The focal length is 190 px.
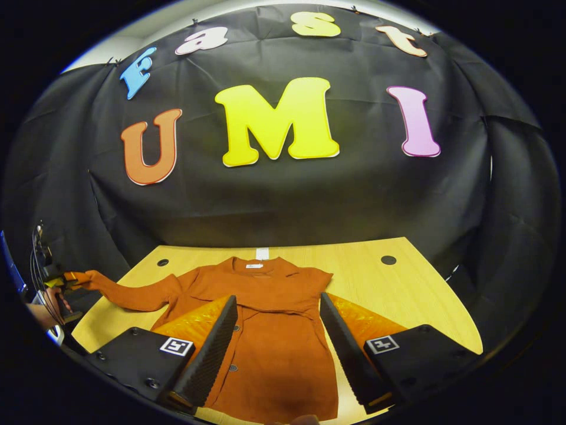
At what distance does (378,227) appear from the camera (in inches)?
26.02

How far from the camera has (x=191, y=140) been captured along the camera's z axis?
555 mm

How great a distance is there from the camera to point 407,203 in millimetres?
595

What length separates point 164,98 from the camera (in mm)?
486

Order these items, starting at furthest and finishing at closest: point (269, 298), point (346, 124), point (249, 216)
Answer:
point (249, 216) → point (346, 124) → point (269, 298)

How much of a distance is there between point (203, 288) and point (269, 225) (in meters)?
0.338

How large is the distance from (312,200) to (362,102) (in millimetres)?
414

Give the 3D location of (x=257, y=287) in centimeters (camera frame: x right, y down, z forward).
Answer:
(-7.3, 24.3, 50.0)

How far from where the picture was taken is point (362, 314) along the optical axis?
0.100 meters

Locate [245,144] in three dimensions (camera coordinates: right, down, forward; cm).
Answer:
(-11.7, -24.5, 55.3)

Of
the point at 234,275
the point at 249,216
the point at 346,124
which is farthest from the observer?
the point at 249,216

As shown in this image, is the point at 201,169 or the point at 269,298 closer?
the point at 269,298

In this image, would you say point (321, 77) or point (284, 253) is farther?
point (284, 253)

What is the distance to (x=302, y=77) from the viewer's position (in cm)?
45.6

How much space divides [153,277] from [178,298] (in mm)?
201

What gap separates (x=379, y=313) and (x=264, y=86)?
80.6 cm

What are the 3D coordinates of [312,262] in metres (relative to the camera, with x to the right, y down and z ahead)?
(0.100, 0.192, 0.618)

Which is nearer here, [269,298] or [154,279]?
[269,298]

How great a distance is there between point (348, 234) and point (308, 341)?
47.3 cm

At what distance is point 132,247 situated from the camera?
730mm

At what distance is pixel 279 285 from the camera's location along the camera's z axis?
0.494m

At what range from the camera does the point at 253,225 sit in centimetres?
67.6

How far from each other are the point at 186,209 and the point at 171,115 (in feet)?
1.356
